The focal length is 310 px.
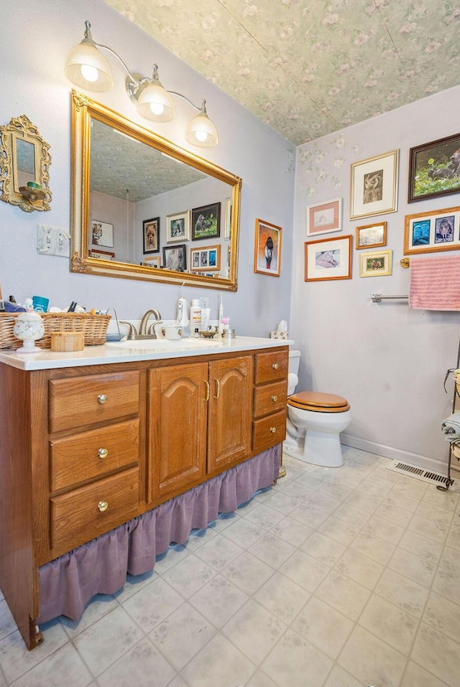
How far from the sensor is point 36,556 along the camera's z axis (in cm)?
94

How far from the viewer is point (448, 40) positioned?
59.4 inches

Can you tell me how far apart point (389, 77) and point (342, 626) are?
106 inches

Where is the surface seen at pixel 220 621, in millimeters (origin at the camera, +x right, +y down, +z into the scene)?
(-31, 913, 1058)

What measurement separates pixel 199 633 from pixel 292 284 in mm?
2338

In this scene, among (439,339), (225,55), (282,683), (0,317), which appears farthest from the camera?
(439,339)

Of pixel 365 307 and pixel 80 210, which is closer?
pixel 80 210

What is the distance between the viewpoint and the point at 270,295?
8.33 ft

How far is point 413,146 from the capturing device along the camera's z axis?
6.62 ft

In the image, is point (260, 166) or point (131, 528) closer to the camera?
point (131, 528)

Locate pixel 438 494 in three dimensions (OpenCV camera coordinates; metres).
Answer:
(1.22, 0.88, 1.80)

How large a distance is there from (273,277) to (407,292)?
994mm

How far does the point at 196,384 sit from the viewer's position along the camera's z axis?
4.39ft

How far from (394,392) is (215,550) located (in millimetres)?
1603

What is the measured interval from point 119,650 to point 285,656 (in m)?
0.50

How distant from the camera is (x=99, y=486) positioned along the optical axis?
3.47ft

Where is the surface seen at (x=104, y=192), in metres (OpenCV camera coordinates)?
(-0.60, -0.73, 1.50)

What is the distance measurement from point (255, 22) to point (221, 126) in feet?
1.86

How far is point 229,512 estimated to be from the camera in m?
1.63

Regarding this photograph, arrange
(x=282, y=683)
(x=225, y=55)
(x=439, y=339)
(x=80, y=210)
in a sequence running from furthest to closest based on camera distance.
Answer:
1. (x=439, y=339)
2. (x=225, y=55)
3. (x=80, y=210)
4. (x=282, y=683)

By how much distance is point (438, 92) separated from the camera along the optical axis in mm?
1892

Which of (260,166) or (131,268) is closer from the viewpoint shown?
(131,268)

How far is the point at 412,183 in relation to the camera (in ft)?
6.64
